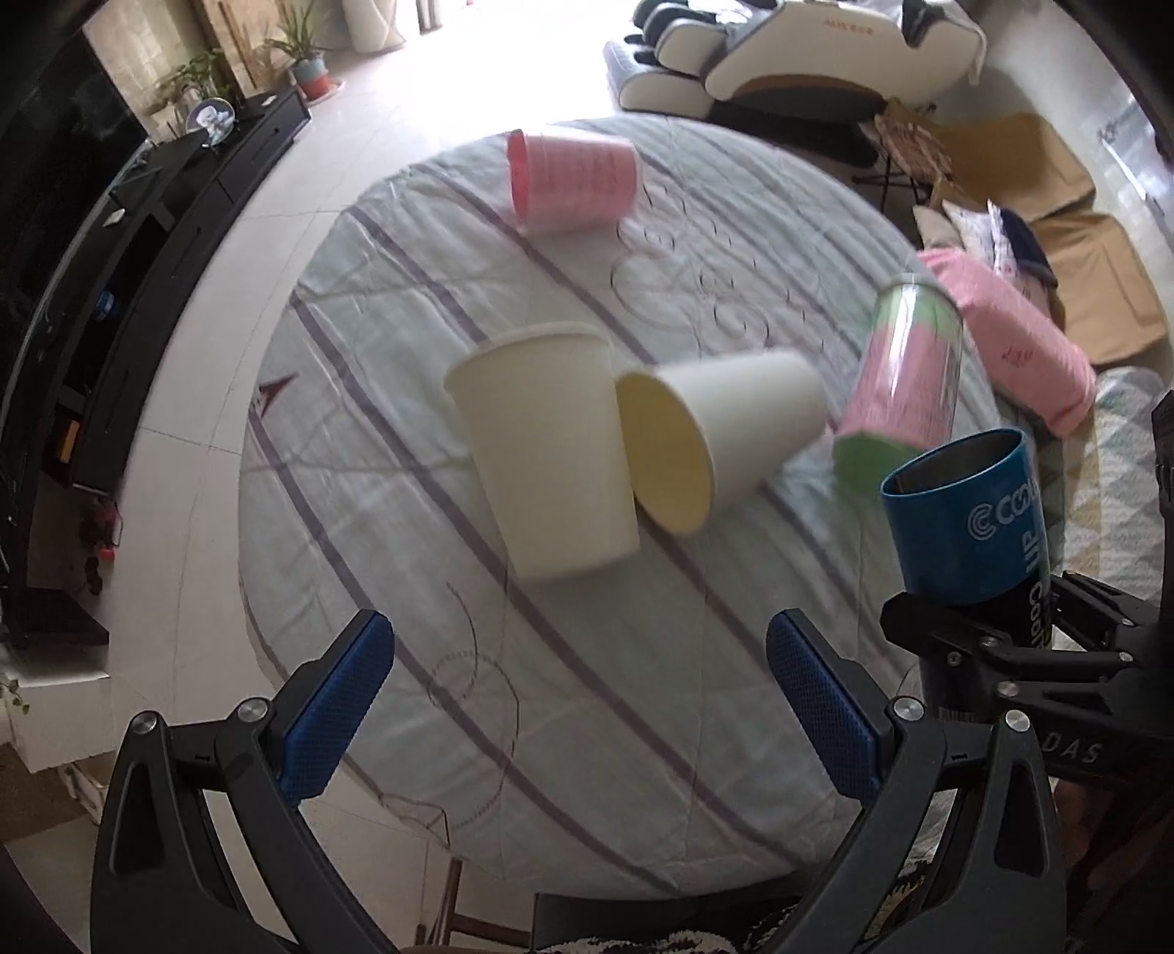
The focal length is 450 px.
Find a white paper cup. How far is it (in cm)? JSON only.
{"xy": [536, 395], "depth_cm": 16.0}
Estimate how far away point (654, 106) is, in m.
1.204
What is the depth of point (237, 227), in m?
1.027
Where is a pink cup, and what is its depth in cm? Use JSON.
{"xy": [572, 180], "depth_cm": 20.2}
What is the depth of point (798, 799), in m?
0.189
